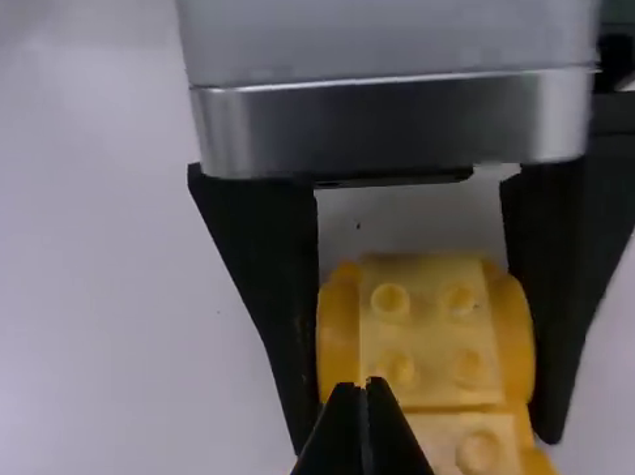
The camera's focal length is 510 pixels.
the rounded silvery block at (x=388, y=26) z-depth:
7 cm
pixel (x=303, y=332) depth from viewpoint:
12 cm
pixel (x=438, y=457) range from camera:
11 cm
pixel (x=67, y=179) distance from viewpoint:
22 cm
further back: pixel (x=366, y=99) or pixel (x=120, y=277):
pixel (x=120, y=277)
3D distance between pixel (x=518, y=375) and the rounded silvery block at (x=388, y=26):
9 cm
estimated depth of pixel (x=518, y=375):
12 cm
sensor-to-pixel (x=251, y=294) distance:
12 cm
